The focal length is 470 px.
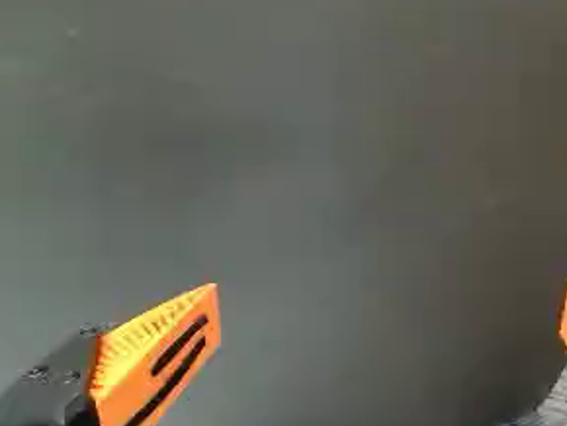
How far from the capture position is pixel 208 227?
0.362m

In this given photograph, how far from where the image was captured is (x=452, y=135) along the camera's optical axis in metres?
0.348

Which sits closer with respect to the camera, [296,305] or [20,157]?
[20,157]

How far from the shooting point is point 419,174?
1.214ft

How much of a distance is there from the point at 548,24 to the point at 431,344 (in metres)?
0.412

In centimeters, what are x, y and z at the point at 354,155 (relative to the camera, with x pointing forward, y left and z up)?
(34.3, -5.3, 4.2)

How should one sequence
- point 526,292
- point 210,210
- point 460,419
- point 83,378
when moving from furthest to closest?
point 460,419, point 526,292, point 210,210, point 83,378

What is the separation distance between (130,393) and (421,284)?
383 mm

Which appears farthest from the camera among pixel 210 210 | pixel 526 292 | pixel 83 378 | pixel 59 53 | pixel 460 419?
pixel 460 419

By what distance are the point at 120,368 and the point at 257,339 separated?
1.116 ft

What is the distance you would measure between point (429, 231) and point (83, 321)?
29.4 centimetres

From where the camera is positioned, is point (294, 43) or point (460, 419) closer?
point (294, 43)

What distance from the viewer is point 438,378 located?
0.653m

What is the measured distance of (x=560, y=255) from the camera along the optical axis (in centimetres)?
50.9

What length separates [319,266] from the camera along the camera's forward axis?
42.1 cm

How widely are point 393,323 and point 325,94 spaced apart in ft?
1.015

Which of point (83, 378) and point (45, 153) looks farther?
point (45, 153)

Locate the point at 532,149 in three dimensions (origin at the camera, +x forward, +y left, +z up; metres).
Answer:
(0.378, -0.220, 0.055)

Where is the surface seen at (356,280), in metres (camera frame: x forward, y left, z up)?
(0.448, -0.071, -0.066)

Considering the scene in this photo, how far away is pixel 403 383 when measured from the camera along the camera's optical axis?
24.93 inches

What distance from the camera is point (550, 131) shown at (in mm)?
368

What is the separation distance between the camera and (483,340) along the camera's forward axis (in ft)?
2.002

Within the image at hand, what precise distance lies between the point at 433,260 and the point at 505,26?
0.242m
